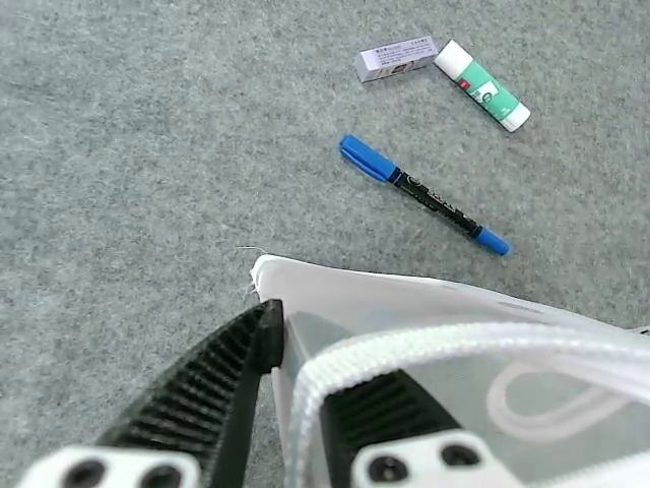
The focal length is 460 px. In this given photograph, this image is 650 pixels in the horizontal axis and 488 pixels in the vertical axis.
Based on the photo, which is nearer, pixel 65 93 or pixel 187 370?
pixel 187 370

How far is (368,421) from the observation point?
88mm

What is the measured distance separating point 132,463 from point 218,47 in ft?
0.834

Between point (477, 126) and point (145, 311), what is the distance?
24.1 cm

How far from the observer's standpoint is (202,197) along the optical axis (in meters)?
0.265

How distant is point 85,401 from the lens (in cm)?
24.0

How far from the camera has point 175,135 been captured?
0.265m

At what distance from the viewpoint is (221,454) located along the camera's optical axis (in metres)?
0.083

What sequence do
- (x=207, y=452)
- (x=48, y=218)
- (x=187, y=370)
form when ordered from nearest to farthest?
(x=207, y=452) → (x=187, y=370) → (x=48, y=218)

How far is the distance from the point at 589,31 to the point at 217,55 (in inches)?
10.90

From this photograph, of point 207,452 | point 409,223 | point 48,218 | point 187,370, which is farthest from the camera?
point 409,223

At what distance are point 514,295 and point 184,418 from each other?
26.9 cm

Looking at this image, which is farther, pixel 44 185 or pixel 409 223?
pixel 409 223

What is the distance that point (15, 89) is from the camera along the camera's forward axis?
24.8 cm

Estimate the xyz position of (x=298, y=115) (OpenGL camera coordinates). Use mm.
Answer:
(-9, 76, -284)

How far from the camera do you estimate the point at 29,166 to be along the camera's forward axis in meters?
0.245

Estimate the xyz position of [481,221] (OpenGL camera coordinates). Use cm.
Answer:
(11.2, 1.2, -30.5)

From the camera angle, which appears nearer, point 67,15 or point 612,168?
point 67,15

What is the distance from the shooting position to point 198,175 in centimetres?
26.6

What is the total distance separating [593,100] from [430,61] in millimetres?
132

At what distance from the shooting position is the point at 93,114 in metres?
0.256

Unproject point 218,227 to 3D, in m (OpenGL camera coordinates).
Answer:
(-0.054, 0.007, -0.265)

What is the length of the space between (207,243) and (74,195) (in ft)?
0.243
